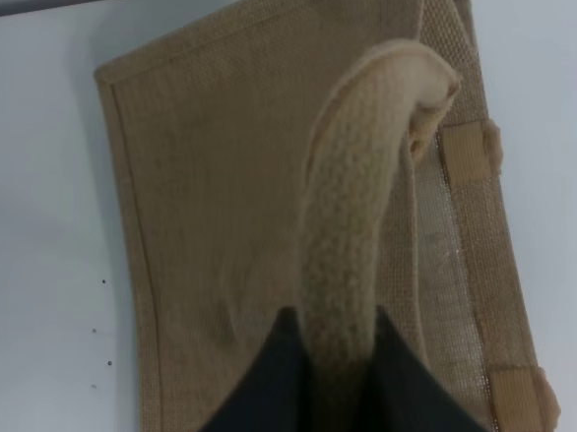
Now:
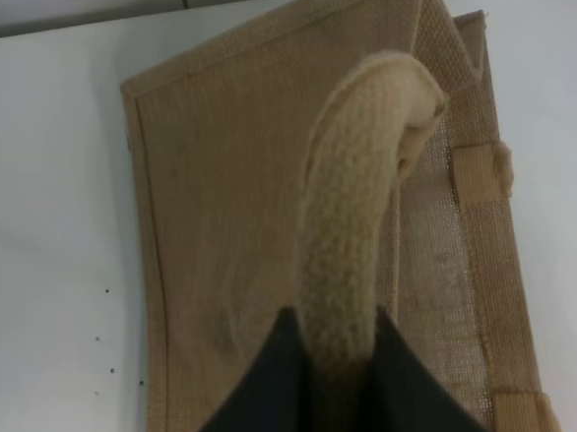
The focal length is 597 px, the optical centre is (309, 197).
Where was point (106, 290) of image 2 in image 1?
[102, 282]
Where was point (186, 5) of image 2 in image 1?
out of view
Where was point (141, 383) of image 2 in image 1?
[134, 378]
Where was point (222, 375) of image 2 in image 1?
[221, 369]
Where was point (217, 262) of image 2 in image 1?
[215, 253]
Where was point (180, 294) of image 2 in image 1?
[178, 286]
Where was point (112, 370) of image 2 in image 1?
[109, 363]
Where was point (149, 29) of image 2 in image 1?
[144, 9]
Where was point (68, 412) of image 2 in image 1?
[64, 406]
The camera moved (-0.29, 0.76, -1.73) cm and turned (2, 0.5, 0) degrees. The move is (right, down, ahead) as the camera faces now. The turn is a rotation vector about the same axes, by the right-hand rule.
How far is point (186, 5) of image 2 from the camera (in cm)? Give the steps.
Same point in image 1: out of view, so can't triangulate
Depth by eye ≈ 55.4 cm
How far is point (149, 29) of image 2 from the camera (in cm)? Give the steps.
Same point in image 1: (144, 9)
Lens distortion: small
Without the rotation = (144, 9) rotated by (-2, -0.5, 0) degrees = (140, 31)
Disparity in x = 140 − 149 = -9 px, too small to triangulate
Depth by eye ≈ 53.3 cm
